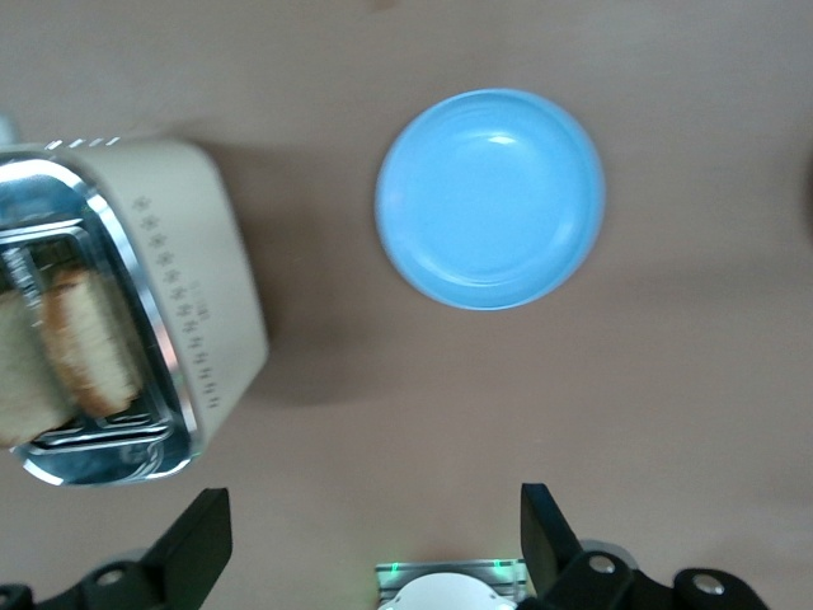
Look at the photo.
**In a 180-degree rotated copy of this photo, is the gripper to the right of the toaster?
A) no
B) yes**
A

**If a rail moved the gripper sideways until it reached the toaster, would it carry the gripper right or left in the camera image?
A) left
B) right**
A

